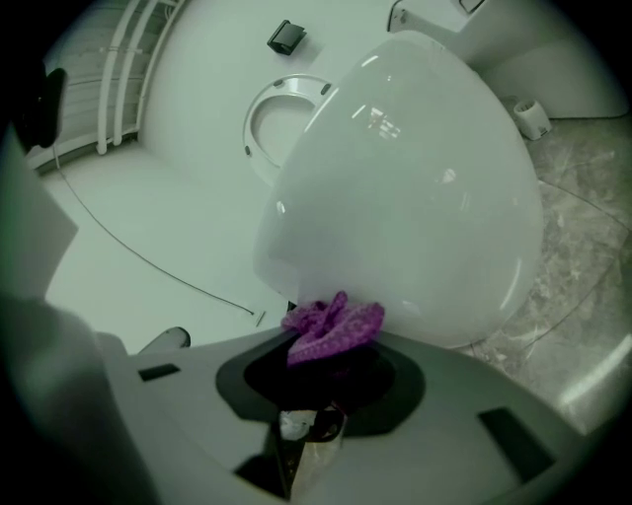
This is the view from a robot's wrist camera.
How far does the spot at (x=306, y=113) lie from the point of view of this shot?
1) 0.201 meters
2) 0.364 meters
2
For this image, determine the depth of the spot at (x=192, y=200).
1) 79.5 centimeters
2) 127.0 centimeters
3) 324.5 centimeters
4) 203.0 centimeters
1
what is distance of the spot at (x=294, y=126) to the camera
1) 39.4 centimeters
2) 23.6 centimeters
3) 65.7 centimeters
1
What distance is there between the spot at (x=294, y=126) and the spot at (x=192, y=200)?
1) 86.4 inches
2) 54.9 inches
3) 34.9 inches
3
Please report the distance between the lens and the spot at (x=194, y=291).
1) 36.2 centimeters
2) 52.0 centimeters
2
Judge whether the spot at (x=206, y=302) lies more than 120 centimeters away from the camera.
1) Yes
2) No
2
